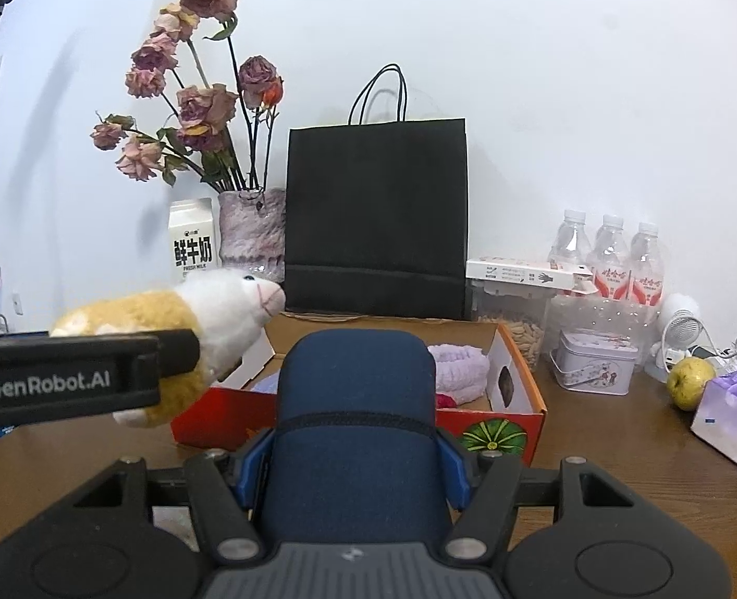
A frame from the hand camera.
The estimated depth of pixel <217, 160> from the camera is 54.1 cm.
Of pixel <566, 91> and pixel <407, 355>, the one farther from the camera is pixel <566, 91>.
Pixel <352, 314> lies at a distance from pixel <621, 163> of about 47.0 cm.
